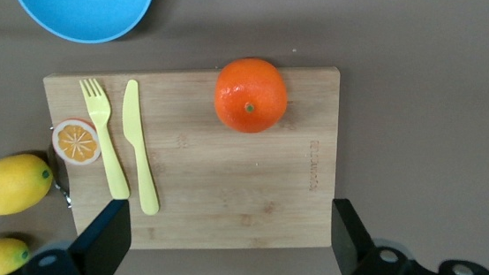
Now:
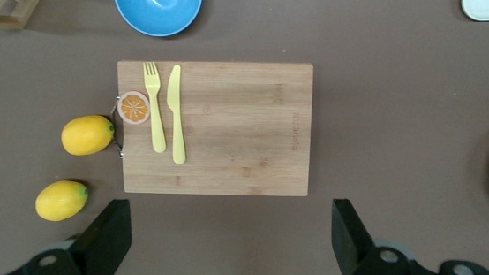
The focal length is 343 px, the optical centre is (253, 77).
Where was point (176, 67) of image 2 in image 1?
[132, 83]
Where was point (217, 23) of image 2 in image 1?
[189, 12]
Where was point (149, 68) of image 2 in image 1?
[90, 87]
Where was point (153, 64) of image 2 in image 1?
[94, 81]
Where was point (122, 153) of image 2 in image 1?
[70, 201]
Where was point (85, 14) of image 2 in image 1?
out of view
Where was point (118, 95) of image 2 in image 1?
[52, 126]
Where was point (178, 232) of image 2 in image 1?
out of view
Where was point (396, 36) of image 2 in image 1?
[469, 21]
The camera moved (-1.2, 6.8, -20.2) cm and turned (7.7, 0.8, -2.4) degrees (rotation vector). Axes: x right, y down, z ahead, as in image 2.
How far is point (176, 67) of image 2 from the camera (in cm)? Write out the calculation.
Same point in image 1: (132, 83)
Lens distortion: small
Corrected for the turn = (132, 83) rotated by (-7.7, -0.8, 2.4) degrees = (124, 124)
Parallax in y = 124 − 67 = 57 px
Pixels from centre = 124 − 77 = 47 px
Depth = (focal length × move down − pixels from centre × move ahead) ÷ parallax = (343 × 6.8 − 47 × (-20.2)) ÷ 57 = (2332.4 − (-949.4)) ÷ 57 = 3281.8 ÷ 57 = 57.6 cm
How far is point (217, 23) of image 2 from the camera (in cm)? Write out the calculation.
Same point in image 1: (189, 12)
Lens distortion: small
Corrected for the turn = (189, 12) rotated by (-7.7, -0.8, 2.4) degrees = (187, 56)
Parallax in y = 56 − 23 = 33 px
Pixels from centre = 56 − 77 = -21 px
Depth = (focal length × move down − pixels from centre × move ahead) ÷ parallax = (343 × 6.8 − (-21) × (-20.2)) ÷ 33 = (2332.4 − 424.2) ÷ 33 = 1908.2 ÷ 33 = 57.8 cm
